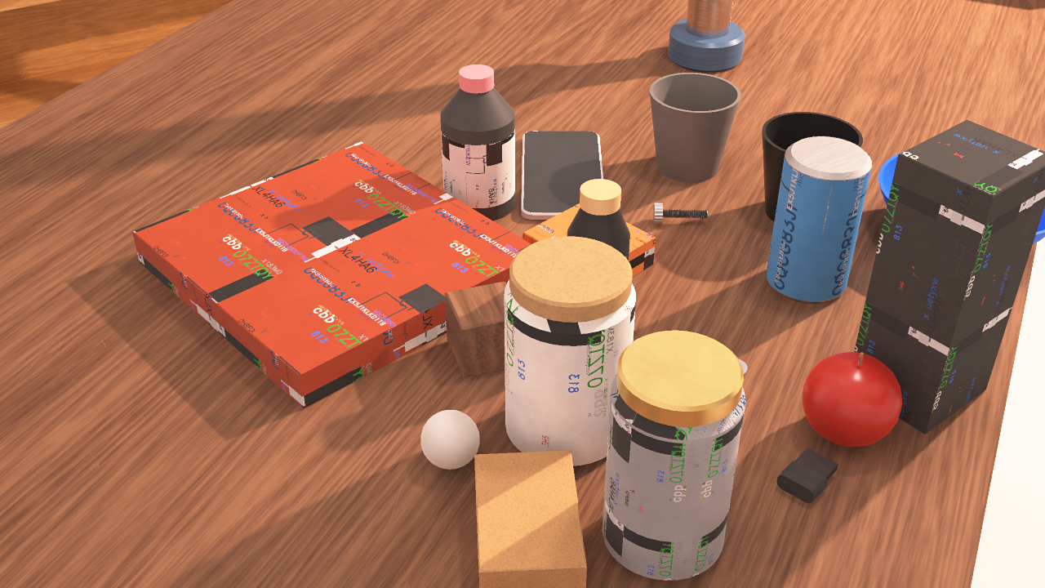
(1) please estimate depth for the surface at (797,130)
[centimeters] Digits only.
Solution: 102.4
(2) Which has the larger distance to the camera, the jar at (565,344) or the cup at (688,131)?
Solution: cup
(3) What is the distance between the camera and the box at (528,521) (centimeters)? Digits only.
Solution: 68.7
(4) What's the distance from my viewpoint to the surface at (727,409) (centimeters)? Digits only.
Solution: 61.5
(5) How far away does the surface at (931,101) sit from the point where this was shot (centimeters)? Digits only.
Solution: 121.6
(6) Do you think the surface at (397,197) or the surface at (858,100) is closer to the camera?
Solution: surface at (397,197)
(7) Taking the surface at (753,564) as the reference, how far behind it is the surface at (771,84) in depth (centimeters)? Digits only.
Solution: 55.2
